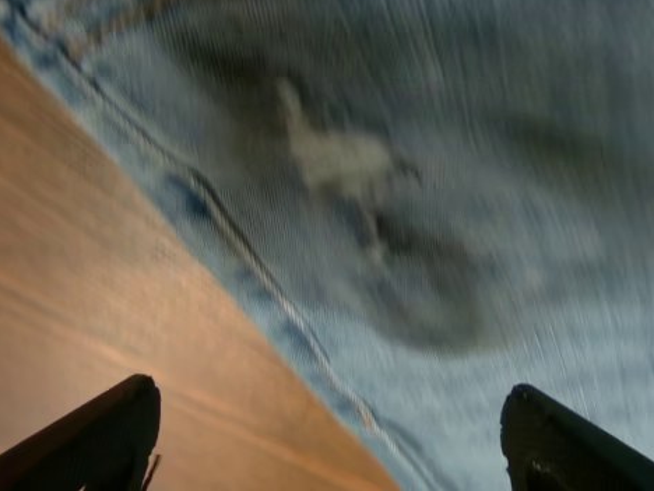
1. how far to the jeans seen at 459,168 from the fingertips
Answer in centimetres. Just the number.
5.9
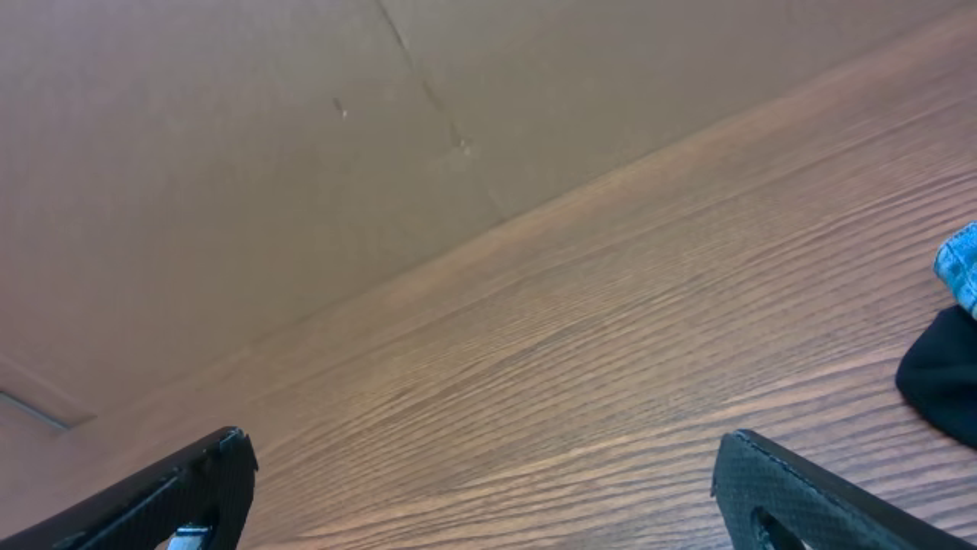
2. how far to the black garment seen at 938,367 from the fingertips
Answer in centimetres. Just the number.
24.2
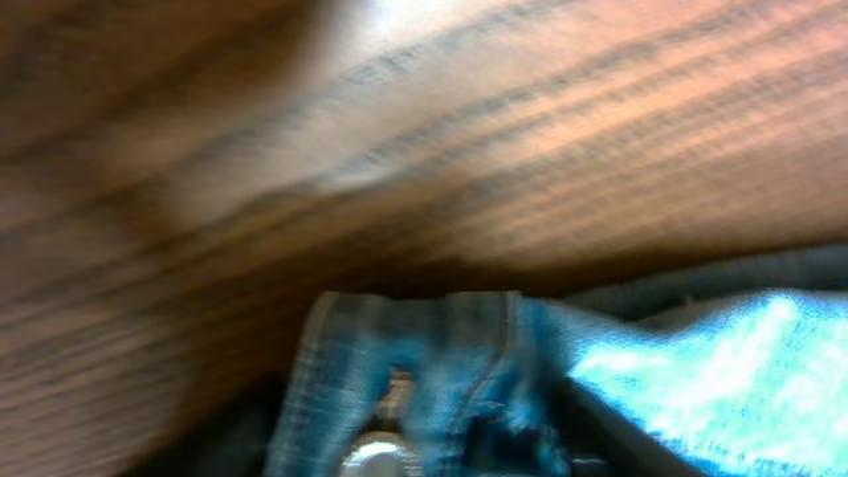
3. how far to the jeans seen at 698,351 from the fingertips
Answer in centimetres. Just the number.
7.0
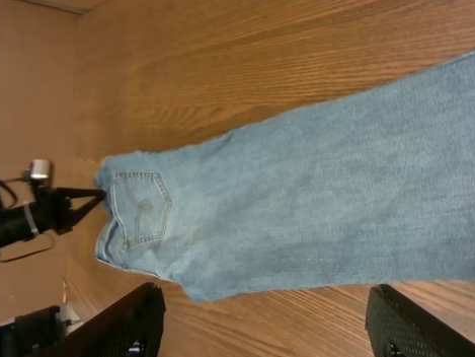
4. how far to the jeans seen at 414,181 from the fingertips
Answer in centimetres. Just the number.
23.6
